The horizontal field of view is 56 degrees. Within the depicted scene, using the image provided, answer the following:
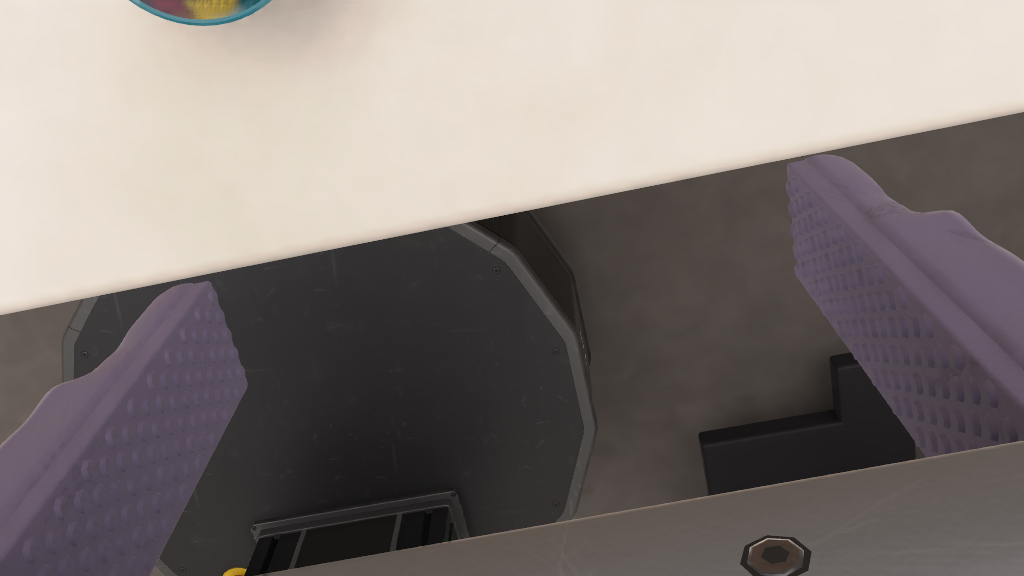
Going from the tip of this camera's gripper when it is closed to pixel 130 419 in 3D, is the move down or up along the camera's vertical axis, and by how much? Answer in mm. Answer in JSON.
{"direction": "down", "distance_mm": 22}

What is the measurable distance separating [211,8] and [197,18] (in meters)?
0.016

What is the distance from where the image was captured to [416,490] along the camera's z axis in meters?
1.080

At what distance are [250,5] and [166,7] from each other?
2.8 centimetres

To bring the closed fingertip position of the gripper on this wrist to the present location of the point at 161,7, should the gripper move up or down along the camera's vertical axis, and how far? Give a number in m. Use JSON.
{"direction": "up", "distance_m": 0.091}

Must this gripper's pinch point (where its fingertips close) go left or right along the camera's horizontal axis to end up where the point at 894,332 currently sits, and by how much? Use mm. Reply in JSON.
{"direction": "right", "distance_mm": 53}

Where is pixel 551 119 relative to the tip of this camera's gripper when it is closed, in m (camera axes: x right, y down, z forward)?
(0.018, -0.070, 0.223)

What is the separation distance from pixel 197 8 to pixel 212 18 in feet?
0.054

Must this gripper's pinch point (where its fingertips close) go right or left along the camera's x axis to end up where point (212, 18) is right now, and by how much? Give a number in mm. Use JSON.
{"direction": "left", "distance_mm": 97}

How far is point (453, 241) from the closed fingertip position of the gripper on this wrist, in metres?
0.776

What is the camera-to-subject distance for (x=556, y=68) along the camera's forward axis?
1.313ft

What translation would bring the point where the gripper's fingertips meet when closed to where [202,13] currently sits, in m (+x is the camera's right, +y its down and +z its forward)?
(-0.103, -0.091, 0.137)

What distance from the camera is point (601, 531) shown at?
73 millimetres

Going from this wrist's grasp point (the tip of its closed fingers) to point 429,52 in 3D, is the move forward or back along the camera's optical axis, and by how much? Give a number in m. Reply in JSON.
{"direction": "forward", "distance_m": 0.213}

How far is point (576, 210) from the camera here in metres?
1.206

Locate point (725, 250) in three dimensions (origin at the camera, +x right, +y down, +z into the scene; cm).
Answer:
(27.3, -4.8, 122.3)

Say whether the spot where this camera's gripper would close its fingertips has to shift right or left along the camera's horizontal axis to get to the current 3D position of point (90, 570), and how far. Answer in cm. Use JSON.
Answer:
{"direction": "left", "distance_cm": 5.4}

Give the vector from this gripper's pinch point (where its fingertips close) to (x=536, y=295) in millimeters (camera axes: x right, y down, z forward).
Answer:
(27, 9, 795)

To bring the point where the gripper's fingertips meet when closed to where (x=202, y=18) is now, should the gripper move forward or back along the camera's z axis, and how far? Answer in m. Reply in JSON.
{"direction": "forward", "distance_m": 0.131}

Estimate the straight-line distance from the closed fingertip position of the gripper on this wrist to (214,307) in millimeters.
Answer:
56
